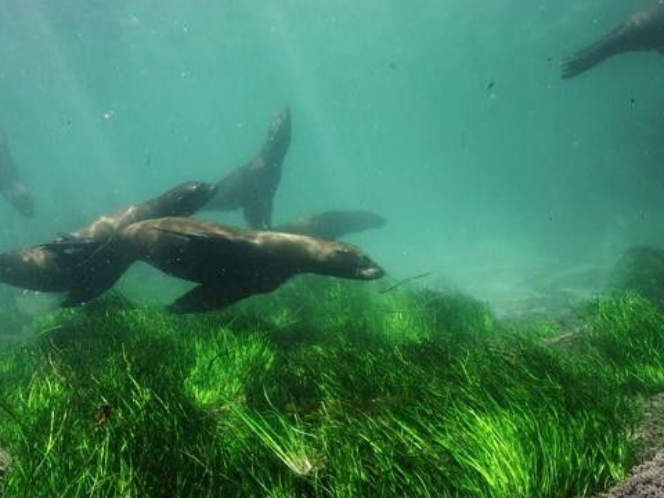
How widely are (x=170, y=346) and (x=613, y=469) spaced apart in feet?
12.6

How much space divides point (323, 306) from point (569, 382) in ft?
20.3

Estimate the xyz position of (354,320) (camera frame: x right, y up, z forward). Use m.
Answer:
(0.35, -1.10, 7.31)

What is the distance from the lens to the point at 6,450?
3095 millimetres

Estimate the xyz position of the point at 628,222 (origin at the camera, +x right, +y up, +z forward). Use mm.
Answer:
(16981, 1535, 27319)

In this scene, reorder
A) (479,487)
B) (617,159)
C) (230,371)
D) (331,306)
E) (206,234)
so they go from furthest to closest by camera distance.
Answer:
(617,159) > (331,306) > (206,234) > (230,371) > (479,487)

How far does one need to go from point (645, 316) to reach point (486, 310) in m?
4.73

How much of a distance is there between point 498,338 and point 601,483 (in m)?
3.97

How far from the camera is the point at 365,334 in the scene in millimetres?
6287

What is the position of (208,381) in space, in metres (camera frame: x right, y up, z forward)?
(-1.01, -1.08, 3.84)

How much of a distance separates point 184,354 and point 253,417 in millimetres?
2027

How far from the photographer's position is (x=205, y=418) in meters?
2.79

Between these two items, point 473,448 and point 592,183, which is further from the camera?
point 592,183

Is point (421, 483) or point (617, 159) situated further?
point (617, 159)

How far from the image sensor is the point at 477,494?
5.99 ft

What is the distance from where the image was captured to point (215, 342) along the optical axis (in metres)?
4.97

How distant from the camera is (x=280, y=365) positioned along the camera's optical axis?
4069 mm

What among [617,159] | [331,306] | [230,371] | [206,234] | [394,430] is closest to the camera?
[394,430]

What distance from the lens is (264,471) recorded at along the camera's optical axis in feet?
6.95

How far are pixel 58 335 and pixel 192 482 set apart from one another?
5.72 m

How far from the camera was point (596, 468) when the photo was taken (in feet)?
6.79

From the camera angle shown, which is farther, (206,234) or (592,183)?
(592,183)

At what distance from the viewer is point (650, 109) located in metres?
40.9
